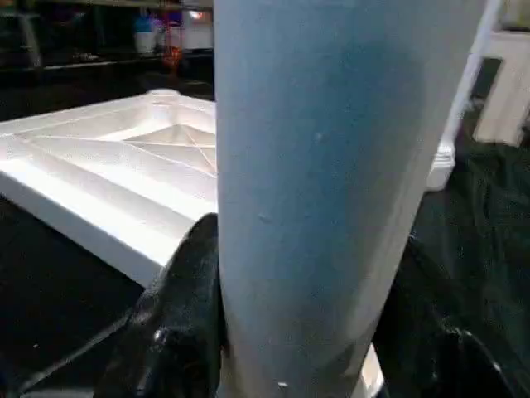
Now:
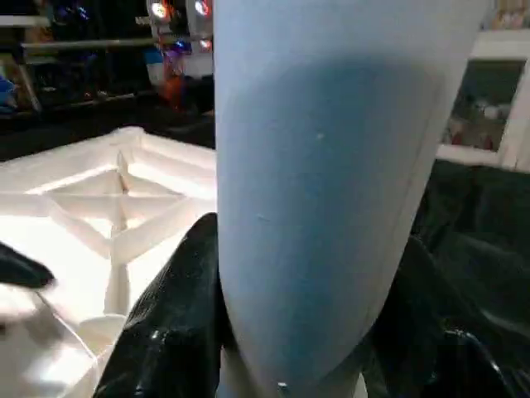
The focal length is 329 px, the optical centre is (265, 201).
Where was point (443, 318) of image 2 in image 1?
on the gripper
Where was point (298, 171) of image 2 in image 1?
moved
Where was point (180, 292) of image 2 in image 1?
on the gripper
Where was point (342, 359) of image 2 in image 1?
on the gripper
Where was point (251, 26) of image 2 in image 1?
moved
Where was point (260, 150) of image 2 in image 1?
moved
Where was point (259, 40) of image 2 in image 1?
moved
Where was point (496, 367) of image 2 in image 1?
on the gripper
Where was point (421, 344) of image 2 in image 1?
on the gripper
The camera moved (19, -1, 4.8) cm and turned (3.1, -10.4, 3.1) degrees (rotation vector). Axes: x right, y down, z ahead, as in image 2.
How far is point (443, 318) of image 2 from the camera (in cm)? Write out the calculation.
In image 1: it moves with the camera, so can't triangulate
Depth by eye ≈ 5.8 cm
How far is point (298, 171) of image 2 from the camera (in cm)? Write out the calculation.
In image 1: it moved, so can't triangulate
Depth by eye ≈ 4.8 cm
